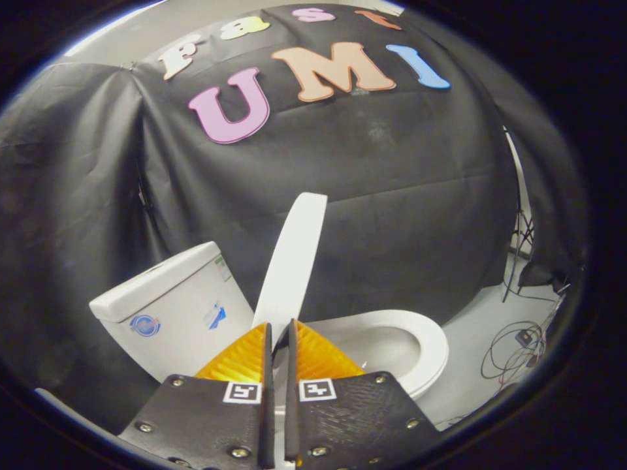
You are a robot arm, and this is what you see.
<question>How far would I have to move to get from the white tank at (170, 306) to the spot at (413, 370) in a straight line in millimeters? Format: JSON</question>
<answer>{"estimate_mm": 458}</answer>
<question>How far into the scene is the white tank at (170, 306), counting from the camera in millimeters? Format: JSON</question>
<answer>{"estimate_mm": 277}</answer>
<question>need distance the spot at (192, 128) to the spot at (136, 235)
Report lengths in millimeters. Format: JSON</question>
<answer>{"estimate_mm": 527}</answer>
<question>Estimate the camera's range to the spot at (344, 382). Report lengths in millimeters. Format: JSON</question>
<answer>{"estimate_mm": 68}</answer>
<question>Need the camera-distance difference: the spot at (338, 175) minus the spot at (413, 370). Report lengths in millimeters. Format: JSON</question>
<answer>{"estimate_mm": 365}</answer>
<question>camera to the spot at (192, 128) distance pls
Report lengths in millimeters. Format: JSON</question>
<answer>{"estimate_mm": 657}</answer>
